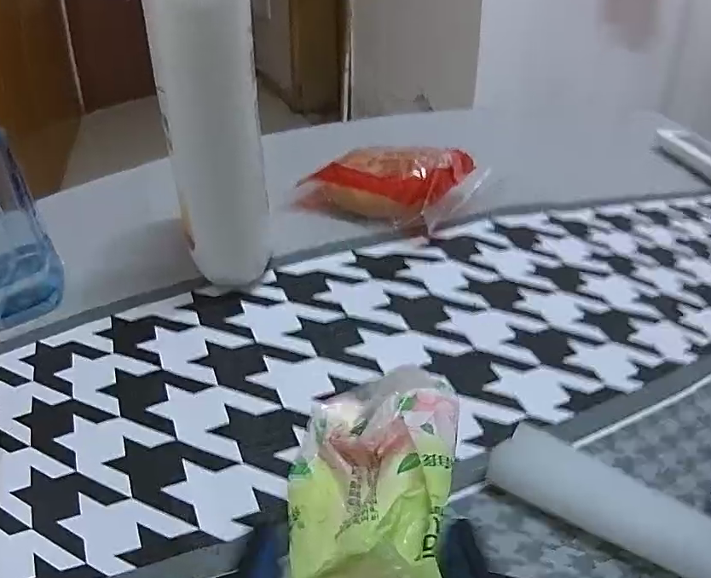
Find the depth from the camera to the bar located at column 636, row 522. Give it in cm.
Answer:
11.6 cm
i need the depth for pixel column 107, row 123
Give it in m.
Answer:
2.849 m
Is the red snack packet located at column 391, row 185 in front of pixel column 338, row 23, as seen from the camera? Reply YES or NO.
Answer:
YES
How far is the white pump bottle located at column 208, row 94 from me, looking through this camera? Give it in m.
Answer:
0.165 m
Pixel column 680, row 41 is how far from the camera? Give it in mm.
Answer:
1311 mm
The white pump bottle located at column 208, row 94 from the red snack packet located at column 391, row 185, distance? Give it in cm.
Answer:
10.5 cm
